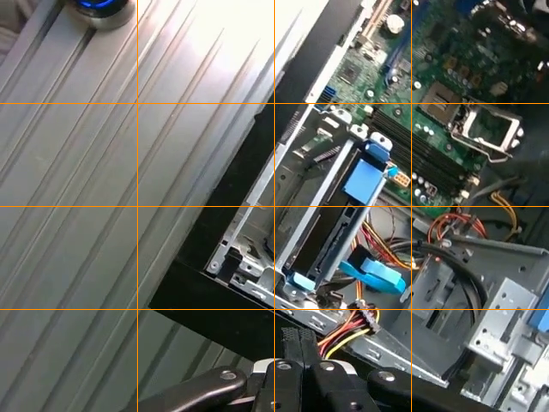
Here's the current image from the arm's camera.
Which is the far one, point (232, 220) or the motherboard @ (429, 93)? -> the motherboard @ (429, 93)
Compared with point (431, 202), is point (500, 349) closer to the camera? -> yes
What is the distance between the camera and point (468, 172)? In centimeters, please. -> 38.8 centimeters
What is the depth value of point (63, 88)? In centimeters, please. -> 35.8 centimeters
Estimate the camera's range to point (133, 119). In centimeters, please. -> 37.0 centimeters
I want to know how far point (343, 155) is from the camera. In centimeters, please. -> 24.1 centimeters
